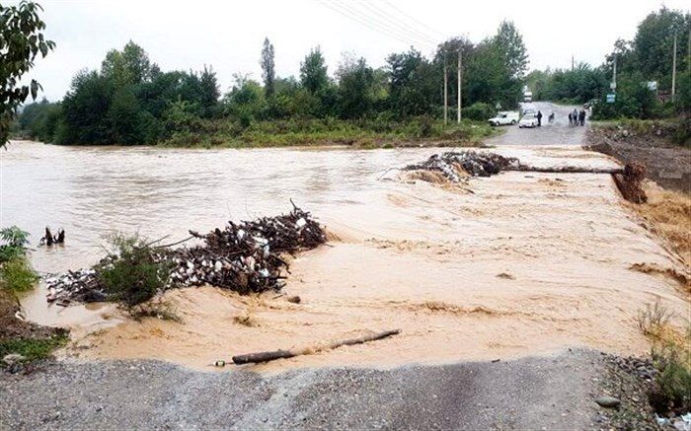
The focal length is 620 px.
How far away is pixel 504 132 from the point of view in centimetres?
4581

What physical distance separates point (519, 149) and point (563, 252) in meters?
25.7

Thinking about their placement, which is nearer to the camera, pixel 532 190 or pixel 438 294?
pixel 438 294

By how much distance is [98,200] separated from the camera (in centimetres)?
2033

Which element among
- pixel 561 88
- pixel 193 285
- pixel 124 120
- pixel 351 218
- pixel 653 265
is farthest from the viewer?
pixel 561 88

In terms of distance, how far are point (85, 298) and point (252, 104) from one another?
58701mm

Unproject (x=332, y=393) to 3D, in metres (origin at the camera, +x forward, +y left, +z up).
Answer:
(5.41, 0.12, -1.54)

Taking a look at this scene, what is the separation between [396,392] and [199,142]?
52.8 meters

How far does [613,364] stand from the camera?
19.2ft

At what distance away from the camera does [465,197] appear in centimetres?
1906

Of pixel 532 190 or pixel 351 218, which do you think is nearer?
pixel 351 218

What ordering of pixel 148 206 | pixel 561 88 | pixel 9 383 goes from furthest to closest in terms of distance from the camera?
pixel 561 88
pixel 148 206
pixel 9 383

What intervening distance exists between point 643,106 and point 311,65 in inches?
1263

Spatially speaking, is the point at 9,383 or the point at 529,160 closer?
the point at 9,383

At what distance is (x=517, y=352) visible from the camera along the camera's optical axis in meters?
6.35

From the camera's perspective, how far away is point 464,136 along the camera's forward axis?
43062 mm

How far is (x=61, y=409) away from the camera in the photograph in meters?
5.16

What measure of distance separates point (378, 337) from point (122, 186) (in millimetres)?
19854

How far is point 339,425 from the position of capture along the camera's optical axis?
190 inches

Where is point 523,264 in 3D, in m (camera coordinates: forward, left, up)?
(10.62, -3.03, -0.84)

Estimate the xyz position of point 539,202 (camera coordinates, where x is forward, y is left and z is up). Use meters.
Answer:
(17.78, -5.53, 0.37)

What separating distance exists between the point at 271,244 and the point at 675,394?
7321 mm

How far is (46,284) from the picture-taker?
9516 mm
